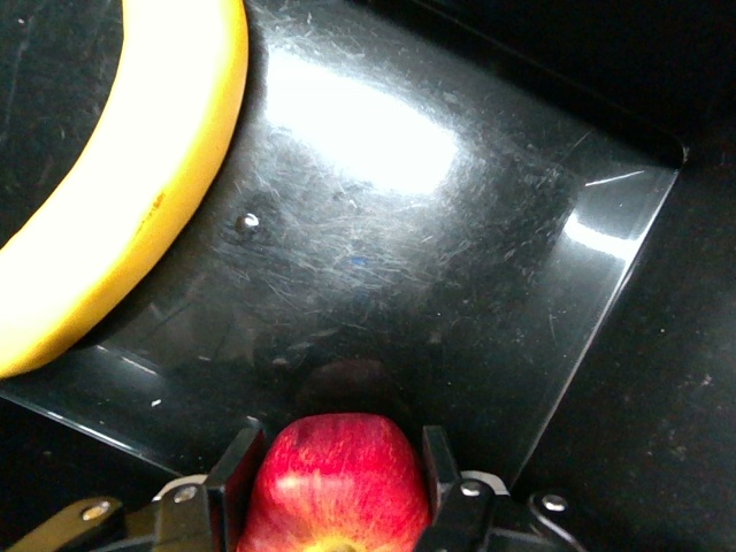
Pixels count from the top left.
How much more depth does pixel [163, 374] have than the apple near [334, 482]?

approximately 0.053 m

How far are the apple near [334, 482] and pixel [45, 419] from each other?

approximately 0.137 m

Which one is farther, camera-wise: pixel [551, 319] or pixel [155, 168]?

pixel [551, 319]

How far is pixel [45, 419] from me, looking through this camera?

approximately 0.187 m

How much distance lies between pixel [163, 374] and pixel [593, 270], point to point?

approximately 0.186 m

